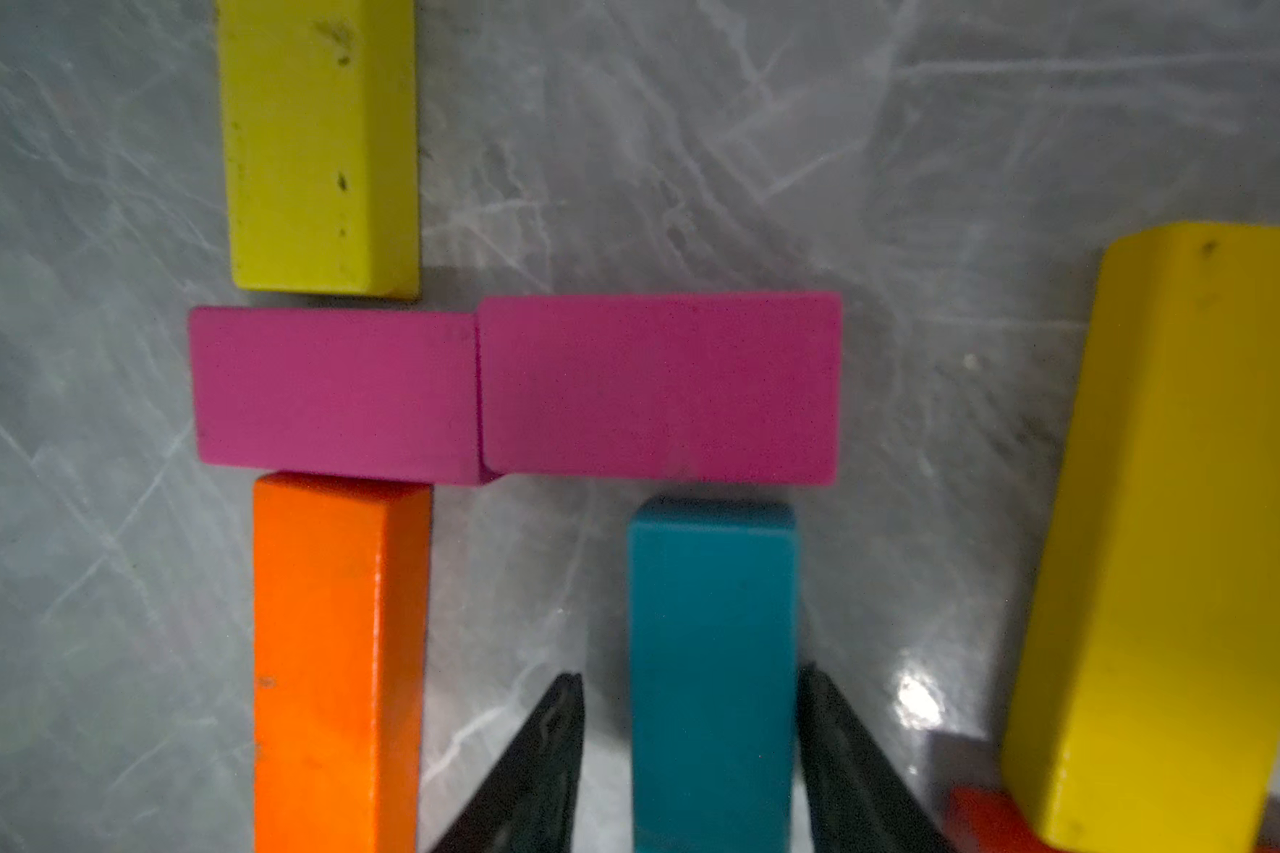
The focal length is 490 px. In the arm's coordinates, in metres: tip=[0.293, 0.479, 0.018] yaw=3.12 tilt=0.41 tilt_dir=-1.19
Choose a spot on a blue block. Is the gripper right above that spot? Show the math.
Blue block: at (710, 587)
Spot straight below the gripper: (674, 702)
Error right in the image ≈ 0.007 m
Error up in the image ≈ 0.026 m
Image right, in the arm's axes = (cos(yaw), sin(yaw)) = (cos(3.12), sin(3.12)) = (-1.000, 0.022)
Image up, in the arm's axes = (-sin(yaw), cos(yaw)) = (-0.022, -1.000)
Move = error right × image right + error up × image up = 0.007 × (-1.000, 0.022) + 0.026 × (-0.022, -1.000) = (-0.008, -0.026) m
New position = tip + move = (0.293, 0.479) + (-0.008, -0.026) = (0.285, 0.453) m
Length of the move = √((-0.008)² + (-0.026)²) = 0.027 m
Lined up (within 0.02 m)? 0.027 ≥ 0.02, so no
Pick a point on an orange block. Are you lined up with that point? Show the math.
Orange block: at (341, 671)
Spot straight below the gripper: (674, 702)
Error right in the image ≈ -0.065 m
Error up in the image ≈ 0.005 m
Image right, in the arm's axes = (cos(yaw), sin(yaw)) = (cos(3.12), sin(3.12)) = (-1.000, 0.022)
Image up, in the arm's axes = (-sin(yaw), cos(yaw)) = (-0.022, -1.000)
Move = error right × image right + error up × image up = -0.065 × (-1.000, 0.022) + 0.005 × (-0.022, -1.000) = (0.065, -0.006) m
New position = tip + move = (0.293, 0.479) + (0.065, -0.006) = (0.358, 0.473) m
Length of the move = √(0.065² + (-0.006)²) = 0.065 m
Lined up (within 0.02 m)? 0.065 ≥ 0.02, so no
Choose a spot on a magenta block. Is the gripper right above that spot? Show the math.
Magenta block: at (660, 388)
Spot straight below the gripper: (674, 702)
Error right in the image ≈ -0.001 m
Error up in the image ≈ 0.057 m
Image right, in the arm's axes = (cos(yaw), sin(yaw)) = (cos(3.12), sin(3.12)) = (-1.000, 0.022)
Image up, in the arm's axes = (-sin(yaw), cos(yaw)) = (-0.022, -1.000)
Move = error right × image right + error up × image up = -0.001 × (-1.000, 0.022) + 0.057 × (-0.022, -1.000) = (0.000, -0.057) m
New position = tip + move = (0.293, 0.479) + (0.000, -0.057) = (0.293, 0.422) m
Length of the move = √(0.000² + (-0.057)²) = 0.057 m
Lined up (within 0.02 m)? 0.057 ≥ 0.02, so no
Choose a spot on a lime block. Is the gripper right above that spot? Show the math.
Lime block: at (320, 142)
Spot straight below the gripper: (674, 702)
Error right in the image ≈ -0.061 m
Error up in the image ≈ 0.096 m
Image right, in the arm's axes = (cos(yaw), sin(yaw)) = (cos(3.12), sin(3.12)) = (-1.000, 0.022)
Image up, in the arm's axes = (-sin(yaw), cos(yaw)) = (-0.022, -1.000)
Move = error right × image right + error up × image up = -0.061 × (-1.000, 0.022) + 0.096 × (-0.022, -1.000) = (0.059, -0.097) m
New position = tip + move = (0.293, 0.479) + (0.059, -0.097) = (0.352, 0.382) m
Length of the move = √(0.059² + (-0.097)²) = 0.114 m
Lined up (within 0.02 m)? 0.114 ≥ 0.02, so no
